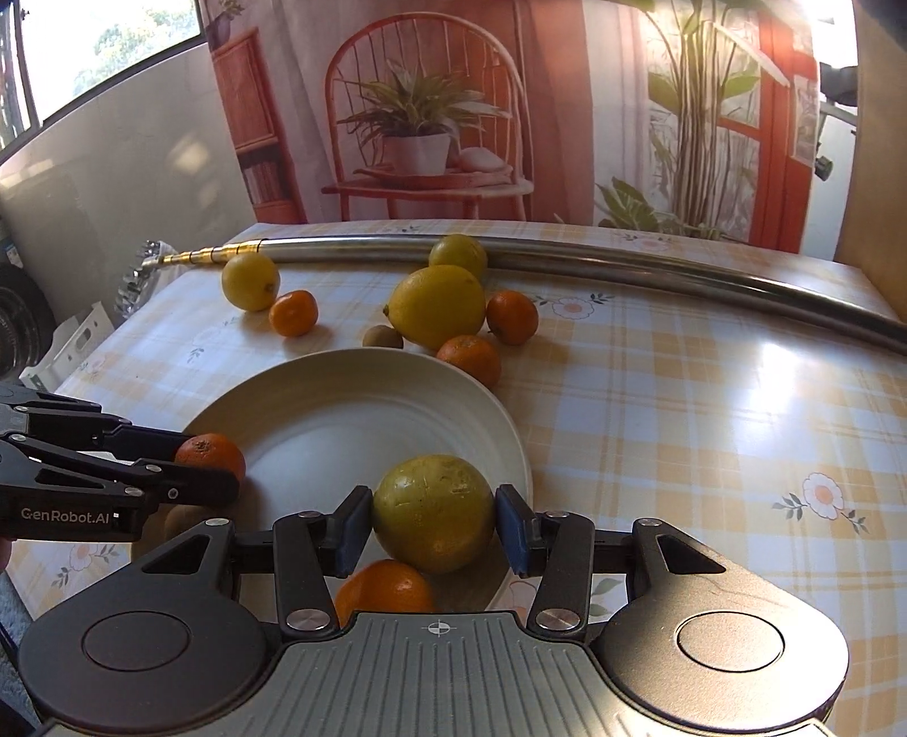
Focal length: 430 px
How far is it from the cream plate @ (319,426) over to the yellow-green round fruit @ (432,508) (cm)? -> 13.3 cm
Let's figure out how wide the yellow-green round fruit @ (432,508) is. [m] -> 0.039 m, roughly.
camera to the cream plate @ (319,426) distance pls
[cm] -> Its depth is about 24.2 cm.
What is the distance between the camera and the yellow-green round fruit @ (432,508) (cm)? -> It's roughly 12.8 cm from the lens.
